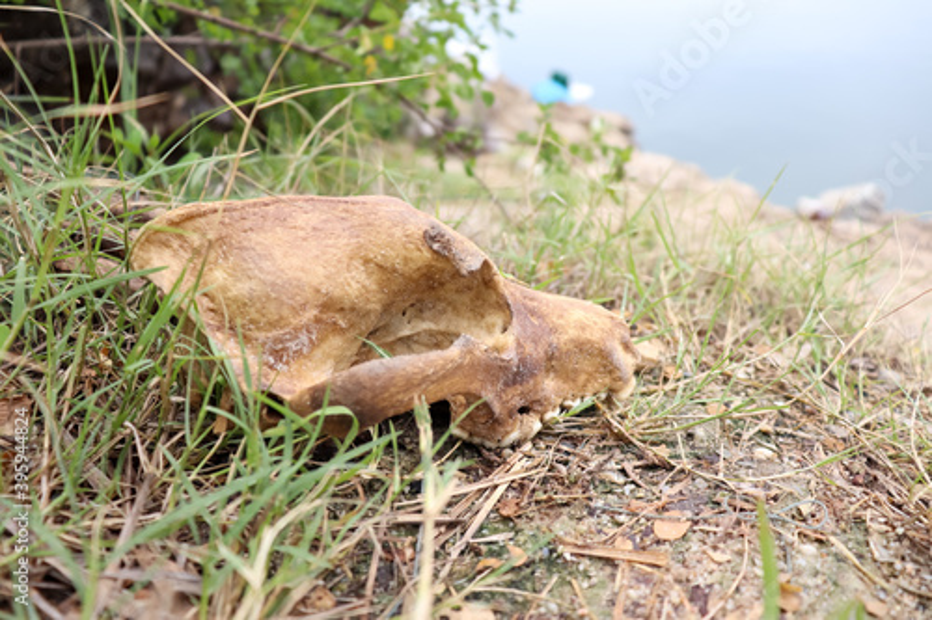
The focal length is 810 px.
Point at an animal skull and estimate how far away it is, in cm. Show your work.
Location: (386, 302)
Opposite edges: (137, 242), (632, 388)
Span in pixels = sqrt((632 - 137)**2 + (388 - 242)**2) = 516 px
True span ~ 17.5 cm
Distance = focal length * true span / span in pixels = 810 * 17.5 / 516 = 27.5 cm
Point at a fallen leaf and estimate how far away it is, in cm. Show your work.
Location: (617, 553)
Opposite edges: (560, 546), (668, 561)
Span in pixels = sqrt((668 - 560)**2 + (561 - 546)**2) = 109 px
True span ~ 3.5 cm
Distance = focal length * true span / span in pixels = 810 * 3.5 / 109 = 26.0 cm
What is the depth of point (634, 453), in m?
0.314
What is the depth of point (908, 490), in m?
0.303
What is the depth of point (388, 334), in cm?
29.9
